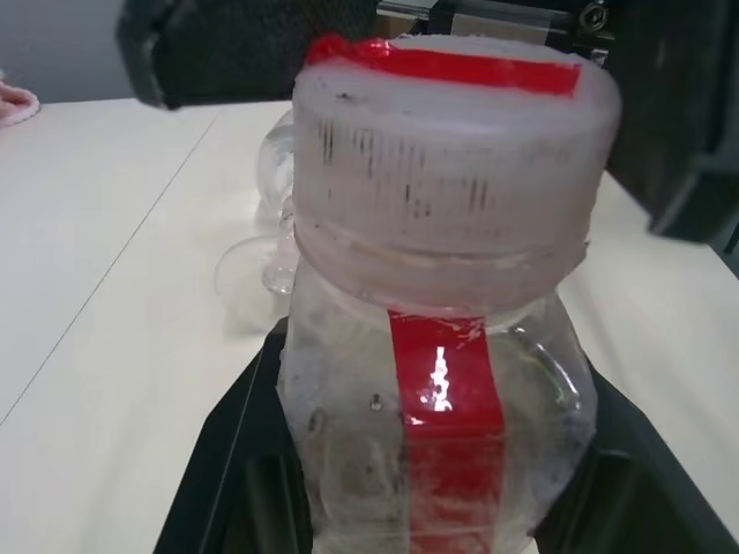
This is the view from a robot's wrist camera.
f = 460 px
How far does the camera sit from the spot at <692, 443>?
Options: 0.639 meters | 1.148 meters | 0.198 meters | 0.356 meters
0.198 meters
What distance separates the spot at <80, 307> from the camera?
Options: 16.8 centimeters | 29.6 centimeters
29.6 centimeters
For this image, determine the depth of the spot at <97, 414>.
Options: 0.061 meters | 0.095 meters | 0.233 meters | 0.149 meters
0.233 meters
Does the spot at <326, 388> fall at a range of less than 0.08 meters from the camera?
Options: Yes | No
Yes
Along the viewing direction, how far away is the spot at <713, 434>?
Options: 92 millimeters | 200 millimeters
200 millimeters
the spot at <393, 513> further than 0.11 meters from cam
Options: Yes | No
No
